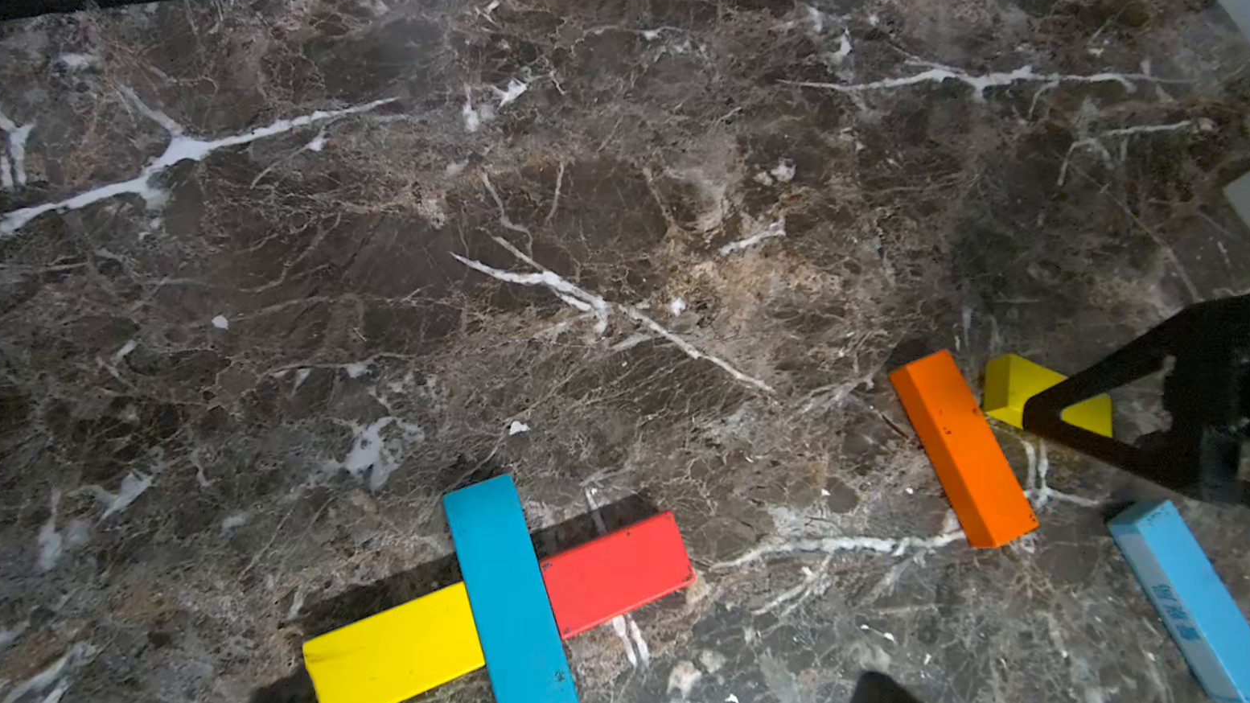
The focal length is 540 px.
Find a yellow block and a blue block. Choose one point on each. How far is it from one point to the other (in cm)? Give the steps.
Yellow block: at (410, 648), depth ~ 20.0 cm
Blue block: at (528, 675), depth ~ 20.3 cm
Gap across the image ~ 4.5 cm
Depth gap = 20.3 - 20.0 = 0.3 cm
Distance = sqrt(gap across the image**2 + depth gap**2) = sqrt(4.5**2 + 0.3**2) = 4.5 cm
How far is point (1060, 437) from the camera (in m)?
0.241
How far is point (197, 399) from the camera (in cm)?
22.5
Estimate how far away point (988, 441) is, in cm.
26.6
